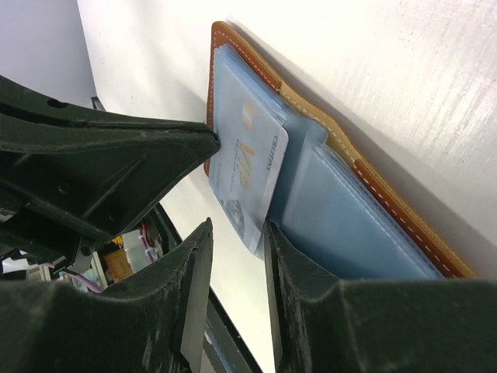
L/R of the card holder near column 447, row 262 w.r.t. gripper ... Right
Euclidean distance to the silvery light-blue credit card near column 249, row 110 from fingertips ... 5.7 cm
